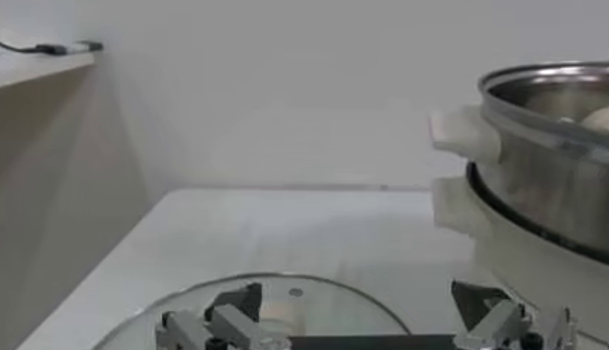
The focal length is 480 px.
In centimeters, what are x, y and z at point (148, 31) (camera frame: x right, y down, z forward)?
(-22.0, -20.3, 68.7)

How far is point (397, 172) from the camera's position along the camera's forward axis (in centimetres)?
71.4

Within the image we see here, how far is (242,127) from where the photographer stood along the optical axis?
0.720 metres

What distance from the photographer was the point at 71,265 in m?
0.849

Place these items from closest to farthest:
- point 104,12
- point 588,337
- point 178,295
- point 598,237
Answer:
point 598,237, point 588,337, point 178,295, point 104,12

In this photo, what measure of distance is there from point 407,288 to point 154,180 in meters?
0.459

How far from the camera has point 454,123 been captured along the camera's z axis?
1.122 ft

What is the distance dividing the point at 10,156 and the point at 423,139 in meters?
0.651

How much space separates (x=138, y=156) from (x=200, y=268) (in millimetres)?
291

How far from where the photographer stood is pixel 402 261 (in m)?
0.533

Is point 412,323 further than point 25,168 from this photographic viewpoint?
No

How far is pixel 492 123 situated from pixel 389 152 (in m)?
0.388

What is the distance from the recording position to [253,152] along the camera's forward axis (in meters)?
0.732

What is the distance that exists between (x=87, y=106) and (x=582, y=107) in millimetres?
666

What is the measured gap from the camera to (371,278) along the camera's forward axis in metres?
0.506

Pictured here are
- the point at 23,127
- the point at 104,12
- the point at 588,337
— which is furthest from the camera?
the point at 23,127

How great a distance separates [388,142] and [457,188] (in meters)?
0.327

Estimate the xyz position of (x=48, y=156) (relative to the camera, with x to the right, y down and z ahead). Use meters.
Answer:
(-0.405, -0.029, 0.777)

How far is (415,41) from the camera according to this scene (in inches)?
25.28

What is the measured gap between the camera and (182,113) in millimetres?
723

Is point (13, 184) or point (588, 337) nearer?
point (588, 337)

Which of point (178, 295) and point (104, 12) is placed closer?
point (178, 295)

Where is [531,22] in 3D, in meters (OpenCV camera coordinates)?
(0.302, -0.203, 0.613)
